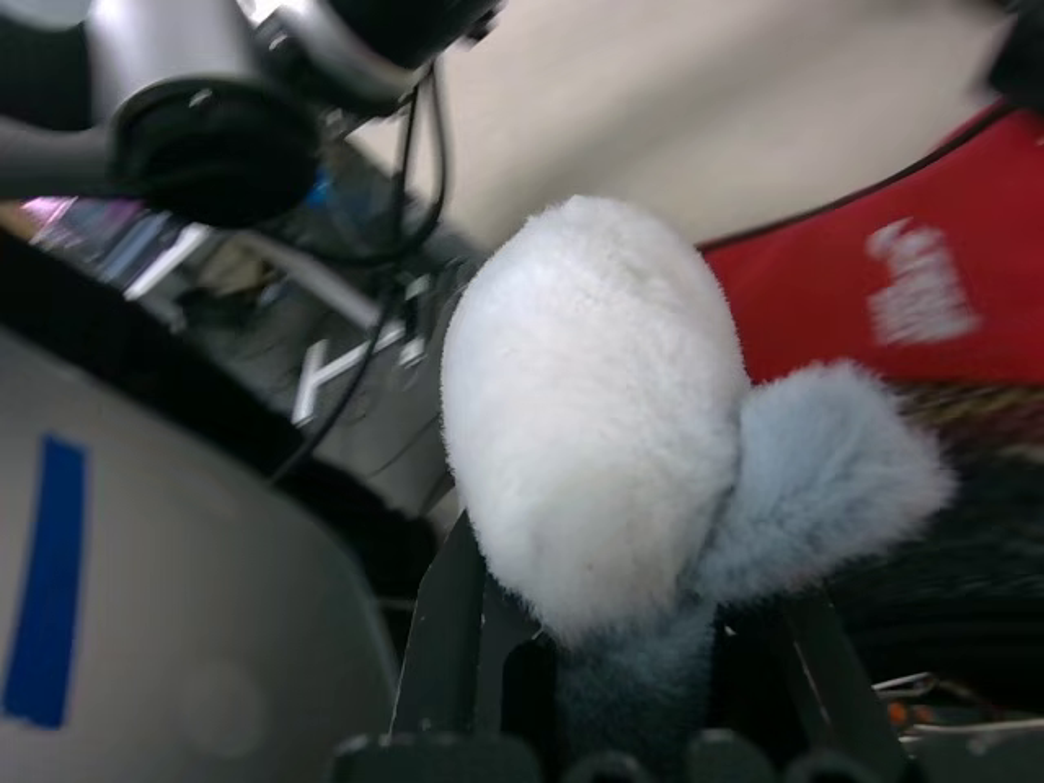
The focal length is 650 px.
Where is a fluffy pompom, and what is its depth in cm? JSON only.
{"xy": [594, 408], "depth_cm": 6.1}
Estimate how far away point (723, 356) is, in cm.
6.4
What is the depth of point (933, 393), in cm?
15.7
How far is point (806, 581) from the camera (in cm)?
6.1
